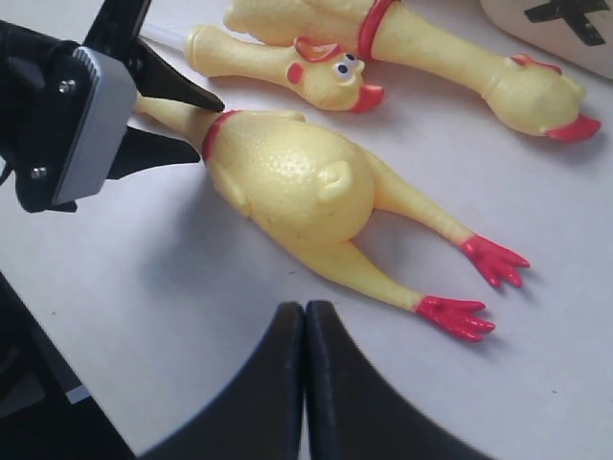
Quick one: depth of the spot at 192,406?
Approximately 32.9cm.
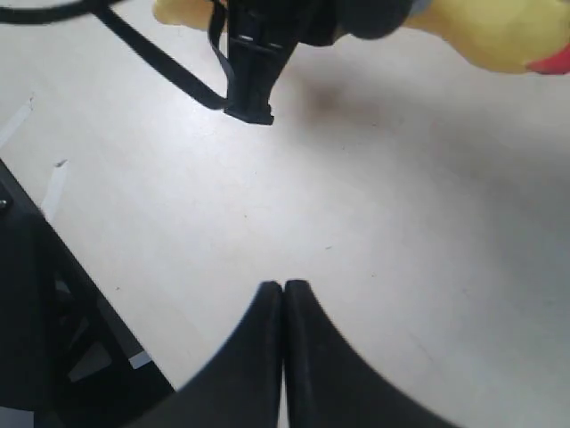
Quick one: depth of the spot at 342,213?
Approximately 34.7cm.
